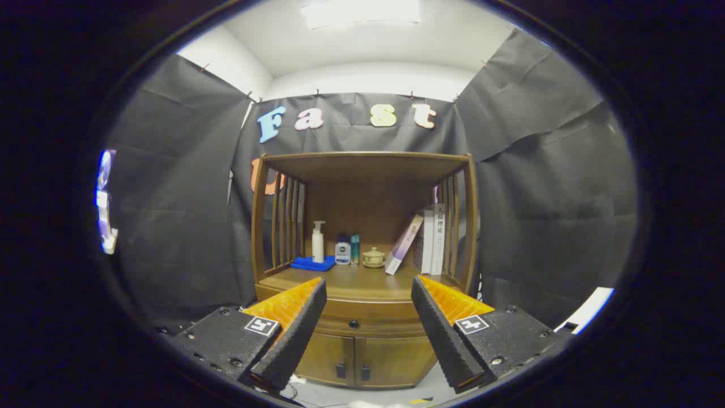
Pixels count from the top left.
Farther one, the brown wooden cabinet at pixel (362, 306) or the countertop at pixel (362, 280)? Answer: The countertop, by depth.
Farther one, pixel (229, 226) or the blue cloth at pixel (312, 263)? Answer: Pixel (229, 226), by depth.
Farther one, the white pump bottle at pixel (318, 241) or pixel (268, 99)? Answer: Pixel (268, 99), by depth.
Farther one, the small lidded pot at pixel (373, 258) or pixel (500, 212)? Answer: Pixel (500, 212), by depth.
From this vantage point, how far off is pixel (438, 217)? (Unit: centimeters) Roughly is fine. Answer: Somewhere near 50 cm.
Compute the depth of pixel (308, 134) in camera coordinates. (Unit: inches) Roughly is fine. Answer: About 43 in.
